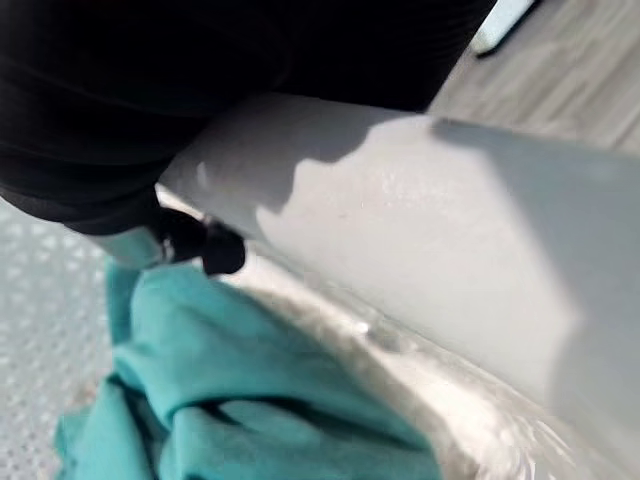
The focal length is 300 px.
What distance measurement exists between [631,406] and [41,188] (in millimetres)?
99

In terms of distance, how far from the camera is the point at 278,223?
6.0 centimetres

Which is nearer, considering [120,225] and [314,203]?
[314,203]

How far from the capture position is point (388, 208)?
4.6 cm

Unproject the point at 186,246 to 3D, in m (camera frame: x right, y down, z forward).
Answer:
(-0.036, -0.002, 0.087)

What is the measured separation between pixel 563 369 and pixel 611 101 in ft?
4.242

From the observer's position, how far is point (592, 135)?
869mm

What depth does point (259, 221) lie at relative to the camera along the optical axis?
0.211 ft

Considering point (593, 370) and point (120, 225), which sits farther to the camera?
point (120, 225)

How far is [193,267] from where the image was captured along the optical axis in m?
0.131

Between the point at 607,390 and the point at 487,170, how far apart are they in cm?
3.0

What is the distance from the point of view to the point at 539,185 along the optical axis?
0.035m

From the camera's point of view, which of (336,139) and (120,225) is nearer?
(336,139)

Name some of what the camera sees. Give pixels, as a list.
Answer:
- teal garment [250, 420]

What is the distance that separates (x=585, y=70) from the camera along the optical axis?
1012 mm

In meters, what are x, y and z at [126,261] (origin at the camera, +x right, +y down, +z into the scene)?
(-0.054, 0.003, 0.089)

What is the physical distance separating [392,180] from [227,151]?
38 mm

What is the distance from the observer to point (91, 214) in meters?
0.070
